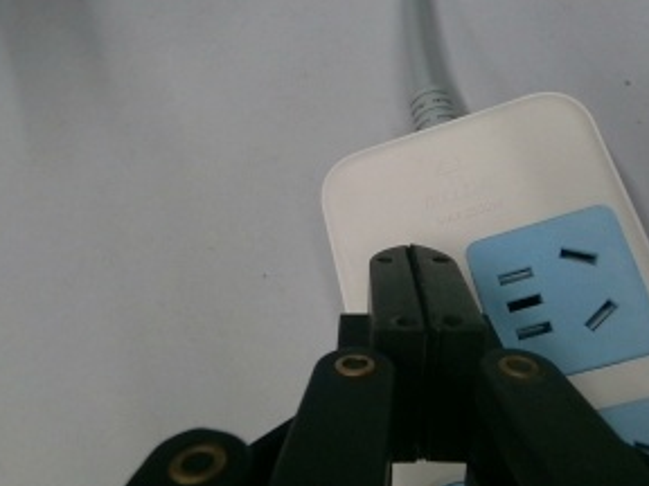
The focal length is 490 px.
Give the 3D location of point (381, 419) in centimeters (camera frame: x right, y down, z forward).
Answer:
(0.7, 2.1, 5.8)

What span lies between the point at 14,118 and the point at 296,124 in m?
0.128

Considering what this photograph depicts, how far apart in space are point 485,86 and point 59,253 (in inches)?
6.38

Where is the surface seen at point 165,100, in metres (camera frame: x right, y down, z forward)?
(-0.060, -0.055, 0.193)

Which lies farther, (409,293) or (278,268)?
(278,268)

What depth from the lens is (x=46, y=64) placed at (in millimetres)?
218

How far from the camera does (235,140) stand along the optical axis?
17.8 cm

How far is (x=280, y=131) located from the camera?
0.567 ft

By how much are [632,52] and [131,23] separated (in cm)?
18.9

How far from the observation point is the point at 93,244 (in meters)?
0.184

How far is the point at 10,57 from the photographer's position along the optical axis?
226mm

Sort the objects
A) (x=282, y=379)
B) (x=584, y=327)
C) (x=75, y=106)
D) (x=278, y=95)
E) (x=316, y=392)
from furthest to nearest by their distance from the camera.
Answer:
(x=75, y=106)
(x=278, y=95)
(x=282, y=379)
(x=584, y=327)
(x=316, y=392)

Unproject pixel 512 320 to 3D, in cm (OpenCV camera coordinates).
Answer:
(4.2, 1.7, 10.5)

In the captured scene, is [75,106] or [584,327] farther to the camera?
[75,106]

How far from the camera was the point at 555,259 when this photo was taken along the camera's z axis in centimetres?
10.6

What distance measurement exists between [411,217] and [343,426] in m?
0.070

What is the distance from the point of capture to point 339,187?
12.8cm

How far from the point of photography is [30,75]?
0.219 m

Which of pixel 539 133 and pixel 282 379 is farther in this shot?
pixel 282 379

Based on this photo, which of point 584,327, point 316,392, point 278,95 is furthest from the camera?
point 278,95

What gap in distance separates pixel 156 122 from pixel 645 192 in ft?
0.550

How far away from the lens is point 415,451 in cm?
7.4

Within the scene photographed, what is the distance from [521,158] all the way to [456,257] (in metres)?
0.029
